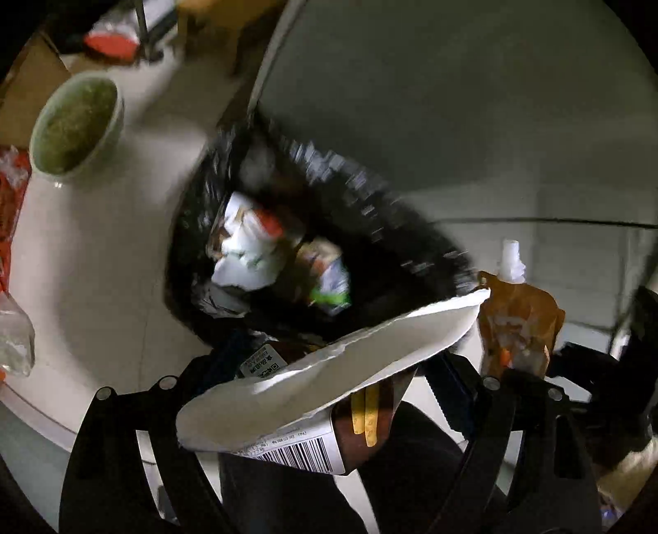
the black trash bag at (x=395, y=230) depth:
0.298m
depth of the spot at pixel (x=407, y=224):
0.293m
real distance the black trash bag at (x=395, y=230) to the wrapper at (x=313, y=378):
0.256m
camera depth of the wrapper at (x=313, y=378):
0.068m
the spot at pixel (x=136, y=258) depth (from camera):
0.457m
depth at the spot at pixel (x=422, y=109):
0.188m
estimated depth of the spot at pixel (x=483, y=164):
0.224m
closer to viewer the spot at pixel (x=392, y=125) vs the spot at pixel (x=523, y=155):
the spot at pixel (x=523, y=155)
